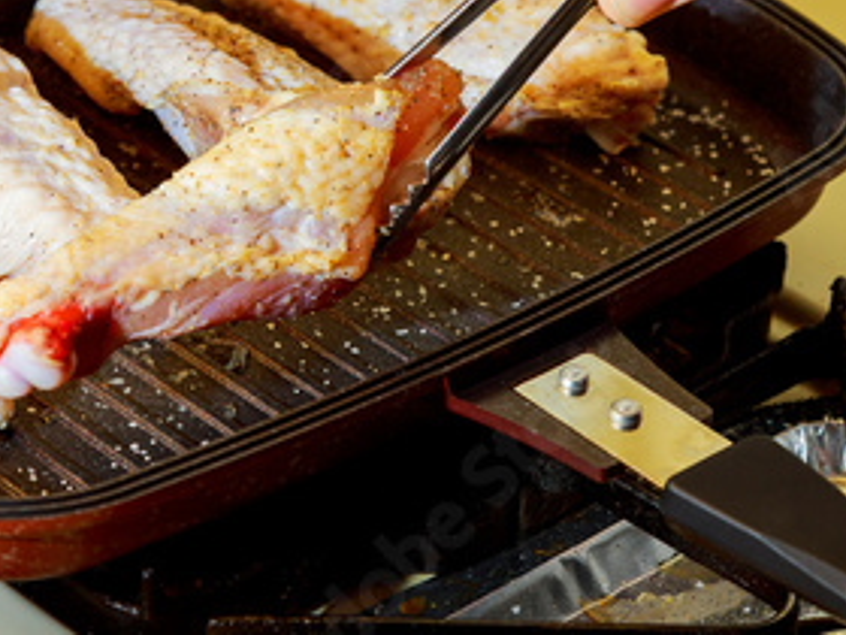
The z-distance from the camera to the metal bracket at (620, 418) is 23 inches.
As the crow flies, the seasoned meat at (225, 234) to the metal bracket at (620, 418) is 4 inches.
In camera coordinates, the seasoned meat at (225, 234) has a depth of 24 inches.
The metal tongs at (569, 7) sits 24 inches from the camera.
Point (702, 107) has a depth from the camera of 29 inches.
The range from the camera to point (642, 485) is 23 inches.
In camera coordinates, point (421, 297) has a depth of 26 inches.
The camera is separated from point (58, 358) by 23 inches.
